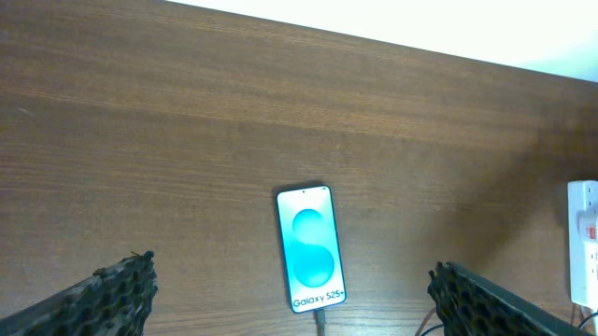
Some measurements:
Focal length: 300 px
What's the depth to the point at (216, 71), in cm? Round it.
approximately 40 cm

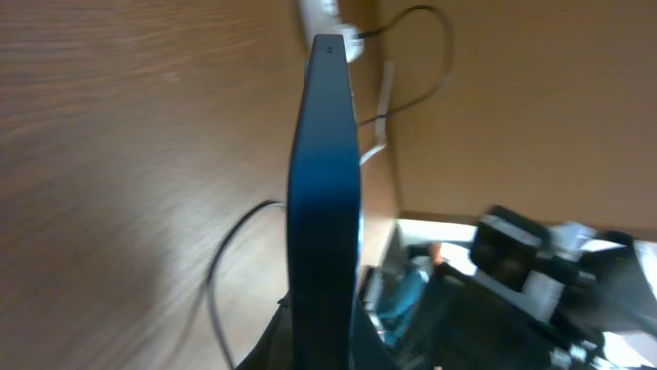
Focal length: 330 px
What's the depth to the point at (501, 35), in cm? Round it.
approximately 70 cm

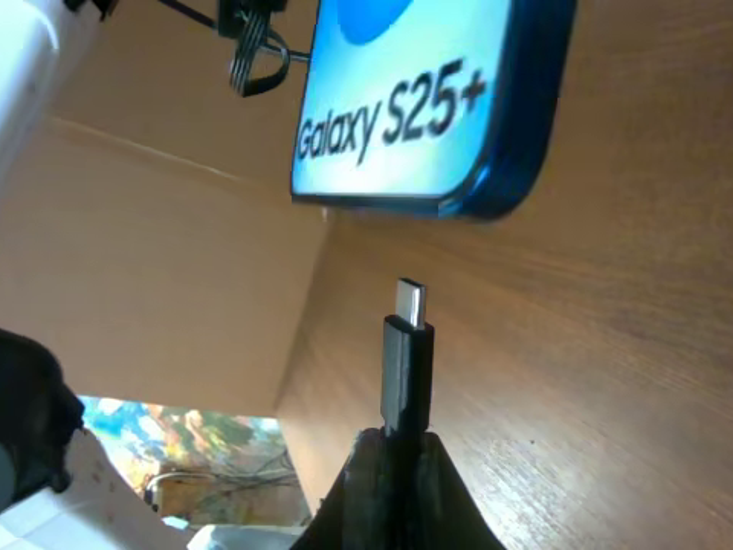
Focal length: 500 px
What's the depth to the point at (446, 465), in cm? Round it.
approximately 8 cm

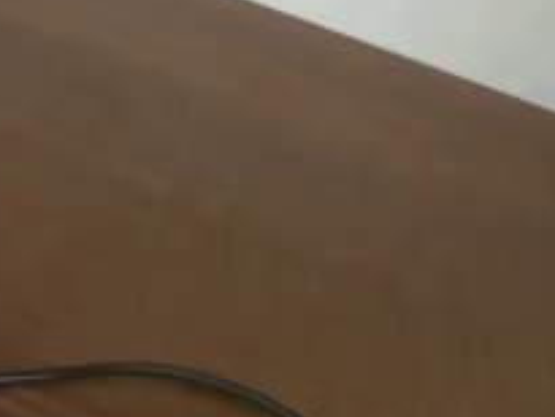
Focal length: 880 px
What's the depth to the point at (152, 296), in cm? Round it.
approximately 36 cm

